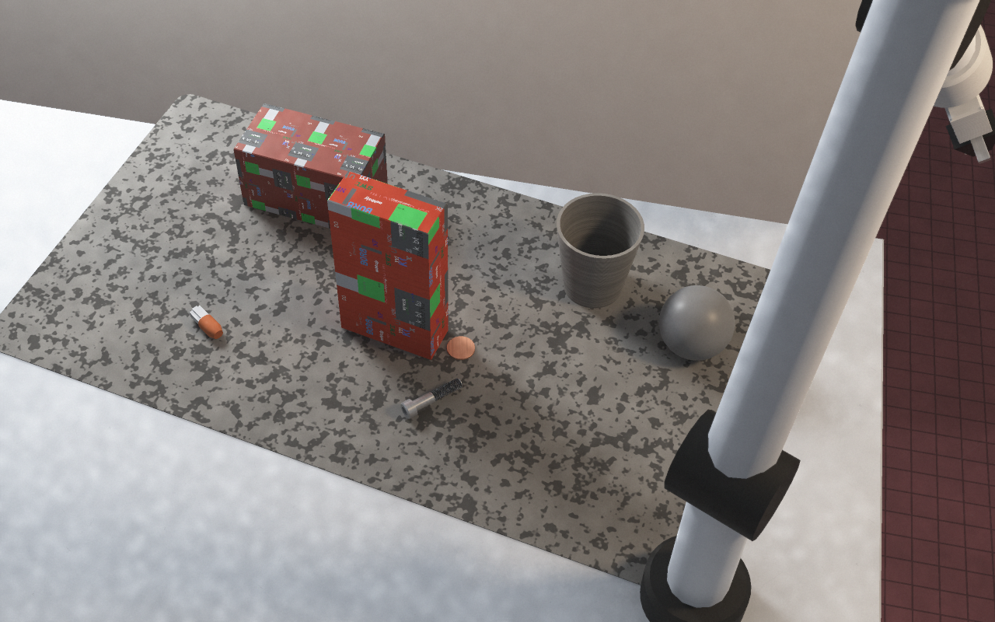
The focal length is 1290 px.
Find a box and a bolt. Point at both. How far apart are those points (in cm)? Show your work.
Box: pixel (390, 263), depth ≈ 106.9 cm
Bolt: pixel (429, 398), depth ≈ 111.2 cm
Difference across the image ≈ 11.8 cm
Depth difference = 111.2 - 106.9 = 4.3 cm
Distance = sqrt(difference across the image^2 + depth difference^2) = sqrt(11.8^2 + 4.3^2) = 12.6 cm
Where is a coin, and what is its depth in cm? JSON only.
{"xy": [460, 347], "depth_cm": 115.9}
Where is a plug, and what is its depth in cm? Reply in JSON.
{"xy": [206, 323], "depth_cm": 115.5}
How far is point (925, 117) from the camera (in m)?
0.662
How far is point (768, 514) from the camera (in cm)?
85.4
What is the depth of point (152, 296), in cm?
118.9
